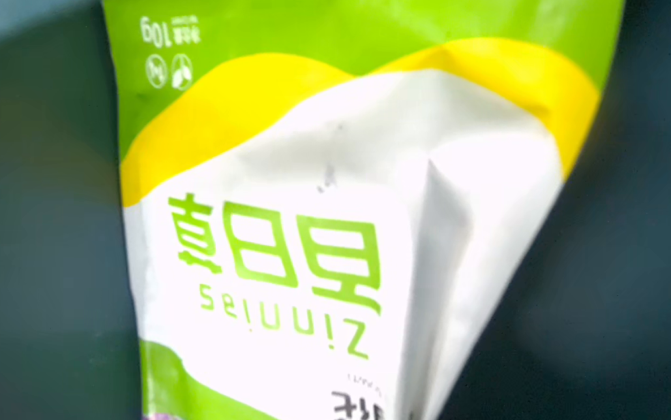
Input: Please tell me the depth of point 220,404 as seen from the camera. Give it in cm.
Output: 11.0
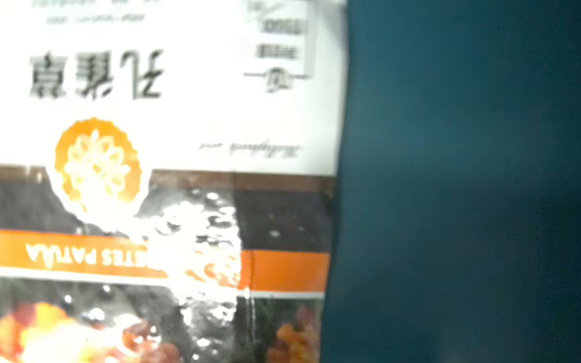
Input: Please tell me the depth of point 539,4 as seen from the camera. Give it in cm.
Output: 9.0
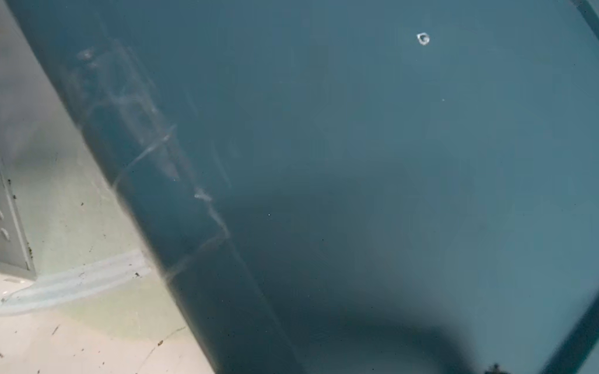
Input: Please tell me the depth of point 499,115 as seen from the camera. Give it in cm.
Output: 12.3
